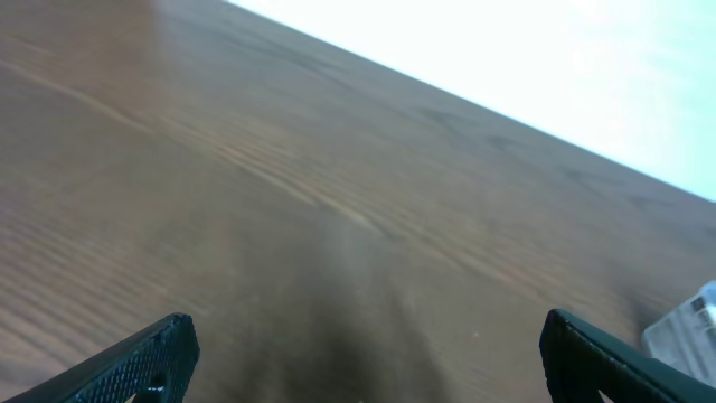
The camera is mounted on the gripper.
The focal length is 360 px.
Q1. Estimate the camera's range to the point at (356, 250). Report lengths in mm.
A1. 280 millimeters.

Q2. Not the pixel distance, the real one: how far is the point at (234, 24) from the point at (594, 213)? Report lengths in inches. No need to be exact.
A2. 21 inches.

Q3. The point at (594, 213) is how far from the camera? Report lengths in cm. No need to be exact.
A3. 42 centimeters.

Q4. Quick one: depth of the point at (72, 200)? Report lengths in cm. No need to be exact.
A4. 24 centimeters.

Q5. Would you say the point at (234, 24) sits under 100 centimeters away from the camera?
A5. Yes.

